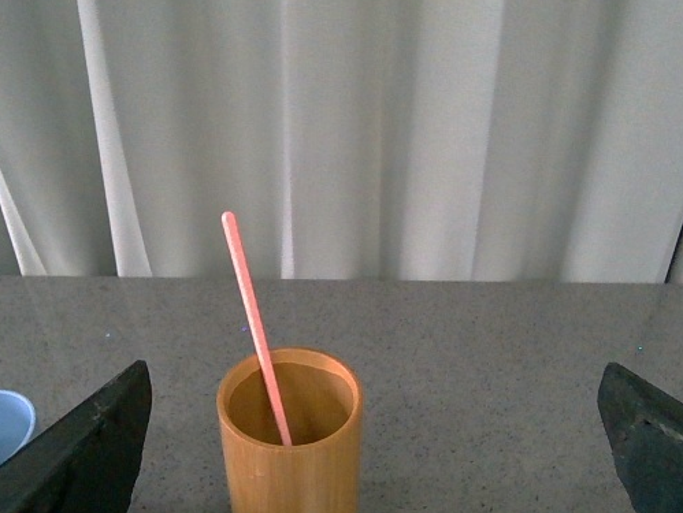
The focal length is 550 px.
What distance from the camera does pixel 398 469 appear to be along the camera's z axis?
0.42 meters

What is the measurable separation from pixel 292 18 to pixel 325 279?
29.6 centimetres

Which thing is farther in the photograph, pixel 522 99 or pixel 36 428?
pixel 522 99

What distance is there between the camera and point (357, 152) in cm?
58.2

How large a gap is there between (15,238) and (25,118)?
15.4 centimetres

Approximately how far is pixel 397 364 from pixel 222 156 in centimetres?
29.4

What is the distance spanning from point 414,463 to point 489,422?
0.264ft

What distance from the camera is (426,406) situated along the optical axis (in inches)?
18.81

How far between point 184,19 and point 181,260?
27.3 centimetres

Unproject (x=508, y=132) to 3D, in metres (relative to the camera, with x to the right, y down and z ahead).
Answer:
(0.171, -0.128, 0.563)

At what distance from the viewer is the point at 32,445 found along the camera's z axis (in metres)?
0.07

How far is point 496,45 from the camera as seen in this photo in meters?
0.51

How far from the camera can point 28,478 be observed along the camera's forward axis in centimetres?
6.7

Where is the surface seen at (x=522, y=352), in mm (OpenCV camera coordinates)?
(177, 94, 542)

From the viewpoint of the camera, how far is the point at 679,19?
51.3 cm

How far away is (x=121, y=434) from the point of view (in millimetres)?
84

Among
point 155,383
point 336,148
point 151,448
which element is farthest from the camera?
point 336,148

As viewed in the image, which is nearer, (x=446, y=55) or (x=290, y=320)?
(x=446, y=55)

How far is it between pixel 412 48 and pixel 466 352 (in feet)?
0.99

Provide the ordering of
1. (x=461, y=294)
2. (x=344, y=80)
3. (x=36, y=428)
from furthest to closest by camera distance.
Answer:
(x=461, y=294) > (x=344, y=80) > (x=36, y=428)

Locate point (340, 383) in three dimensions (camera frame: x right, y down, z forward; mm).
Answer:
(-1, 77, 330)

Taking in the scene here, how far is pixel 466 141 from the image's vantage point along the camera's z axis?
0.57m

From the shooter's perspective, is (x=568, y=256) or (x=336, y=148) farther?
(x=568, y=256)
